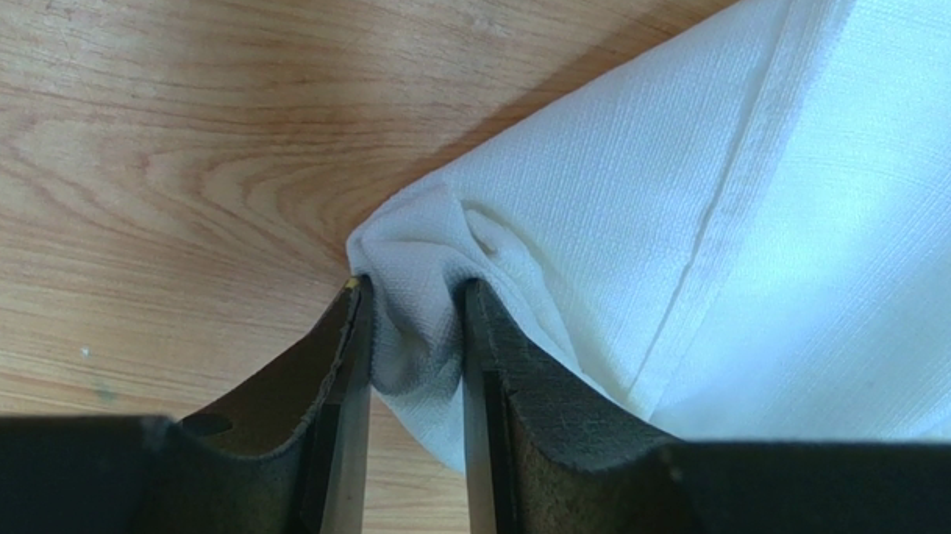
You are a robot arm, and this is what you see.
**In the photo, does the white napkin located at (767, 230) appear to the left of the hand? Reply YES or NO.**
NO

**How far does the TCP still need to travel forward to reach the level of the white napkin? Give it in millimetres. A rough figure will do. Just the number.**
29

